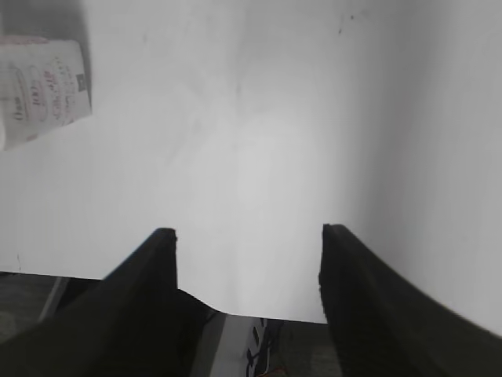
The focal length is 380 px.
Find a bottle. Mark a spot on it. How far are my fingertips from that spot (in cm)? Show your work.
Where the fingertips would meet: at (249, 254), depth ≈ 12.1 cm
Bottle: at (43, 71), depth ≈ 21.5 cm
Forward = object depth - fingertip depth = 21.5 - 12.1 = 9.4 cm
Right of the fingertips ≈ -11.5 cm
Down from the fingertips ≈ -8.3 cm
Total distance = sqrt(forward^2 + right^2 + down^2) = sqrt(9.4^2 + (-11.5)^2 + (-8.3)^2) = 17.0 cm
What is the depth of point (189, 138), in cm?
27.6
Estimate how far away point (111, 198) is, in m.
0.300
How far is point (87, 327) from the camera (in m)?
0.069
